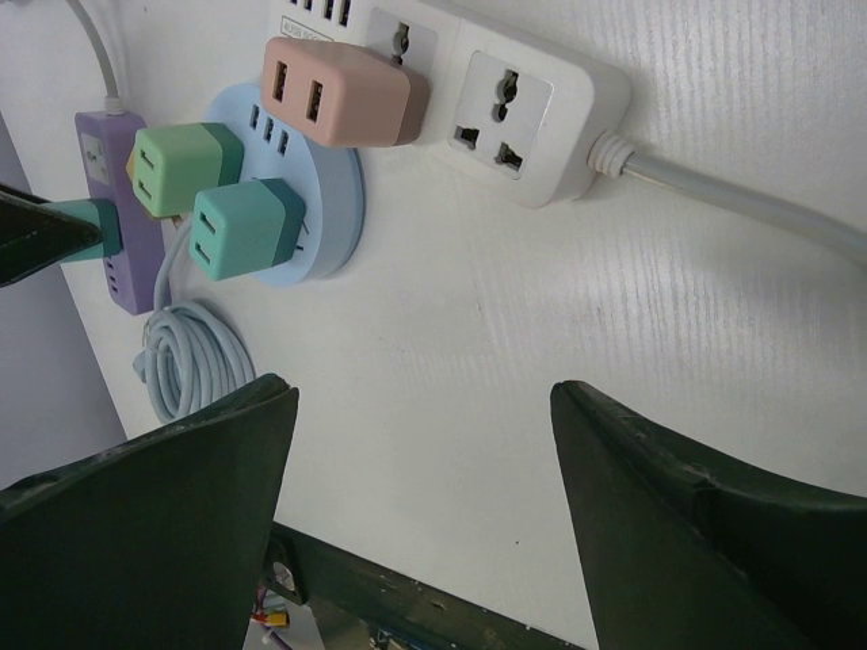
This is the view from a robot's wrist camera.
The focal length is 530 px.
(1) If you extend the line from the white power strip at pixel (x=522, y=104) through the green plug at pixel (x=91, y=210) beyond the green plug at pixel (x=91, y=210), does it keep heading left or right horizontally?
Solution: Left
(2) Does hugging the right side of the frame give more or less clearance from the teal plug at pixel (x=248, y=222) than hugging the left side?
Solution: More
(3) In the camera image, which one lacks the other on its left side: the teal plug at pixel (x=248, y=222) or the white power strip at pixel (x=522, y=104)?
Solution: The teal plug
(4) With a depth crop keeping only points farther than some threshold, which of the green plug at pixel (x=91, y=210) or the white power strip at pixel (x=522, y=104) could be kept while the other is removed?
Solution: The green plug
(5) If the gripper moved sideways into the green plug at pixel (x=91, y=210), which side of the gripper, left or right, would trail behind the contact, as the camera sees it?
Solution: Right
